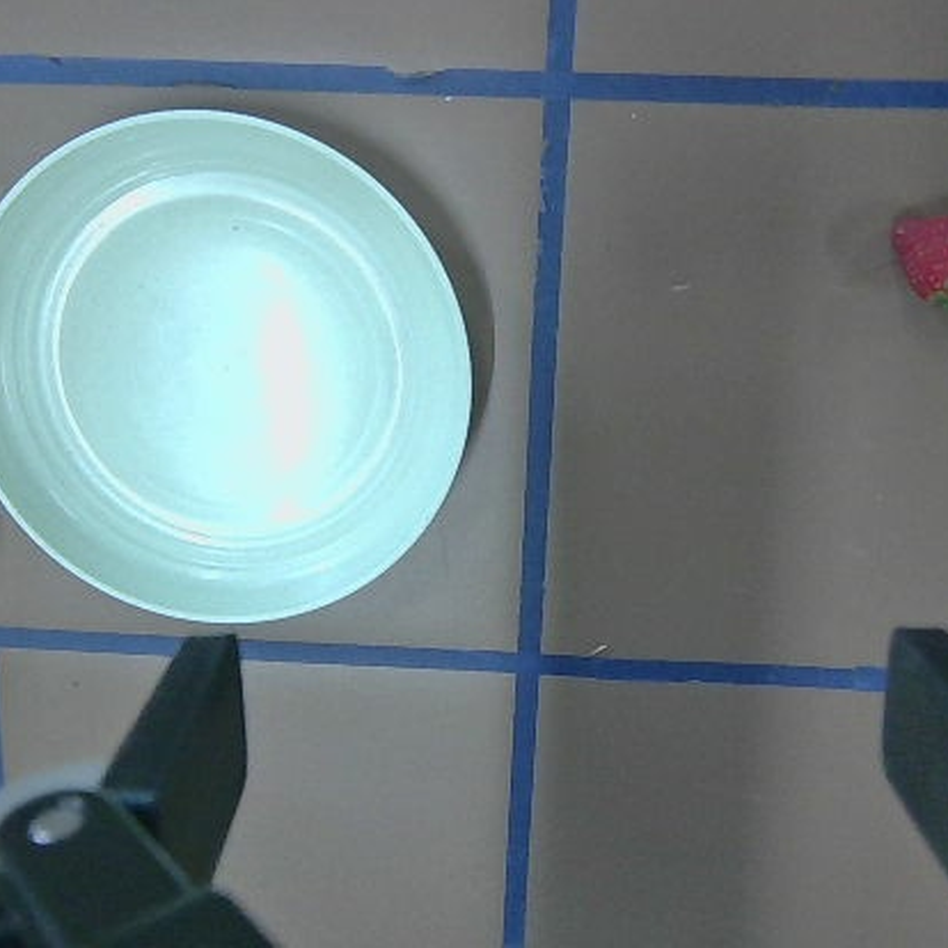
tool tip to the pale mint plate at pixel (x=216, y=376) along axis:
26.1 cm
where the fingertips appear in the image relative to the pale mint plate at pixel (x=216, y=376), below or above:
below
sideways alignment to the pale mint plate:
left by 12.3 cm
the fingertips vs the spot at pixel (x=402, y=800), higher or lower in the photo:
higher
